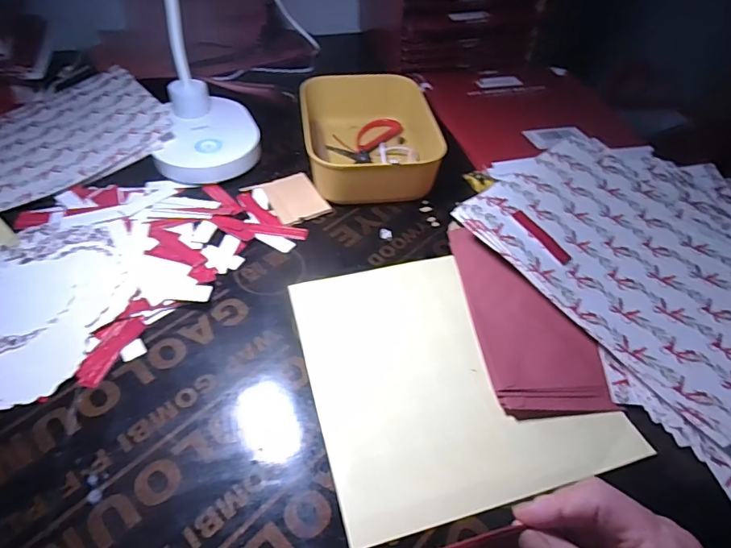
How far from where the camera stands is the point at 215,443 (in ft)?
1.029

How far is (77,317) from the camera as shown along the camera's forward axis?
370mm

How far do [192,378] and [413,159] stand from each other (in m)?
0.332

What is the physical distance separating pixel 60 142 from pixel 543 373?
0.556m

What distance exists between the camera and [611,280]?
379 mm

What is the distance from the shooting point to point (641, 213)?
42.2cm

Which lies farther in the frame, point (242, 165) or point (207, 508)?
point (242, 165)

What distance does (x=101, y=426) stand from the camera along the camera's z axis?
319 millimetres

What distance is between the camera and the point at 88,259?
1.333ft

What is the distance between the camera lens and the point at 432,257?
445mm

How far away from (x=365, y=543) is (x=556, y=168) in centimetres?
36.1

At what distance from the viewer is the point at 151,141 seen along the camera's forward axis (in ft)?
1.636

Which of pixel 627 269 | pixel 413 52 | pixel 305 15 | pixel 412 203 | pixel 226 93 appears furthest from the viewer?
pixel 305 15

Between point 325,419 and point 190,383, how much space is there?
4.12 inches

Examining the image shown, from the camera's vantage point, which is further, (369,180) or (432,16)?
(432,16)

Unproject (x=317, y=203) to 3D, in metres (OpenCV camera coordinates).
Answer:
(-0.051, -0.074, 0.489)

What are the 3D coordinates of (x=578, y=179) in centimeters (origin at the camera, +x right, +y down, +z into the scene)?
(20.1, -8.9, 44.0)

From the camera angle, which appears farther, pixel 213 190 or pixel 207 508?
pixel 213 190

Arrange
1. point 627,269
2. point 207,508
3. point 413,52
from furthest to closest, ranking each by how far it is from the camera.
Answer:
point 413,52, point 627,269, point 207,508

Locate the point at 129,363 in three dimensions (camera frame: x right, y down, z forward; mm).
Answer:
(-179, 68, 354)

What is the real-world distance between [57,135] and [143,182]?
5.17 inches

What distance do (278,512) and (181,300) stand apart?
18.9 cm

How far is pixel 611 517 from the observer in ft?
0.748
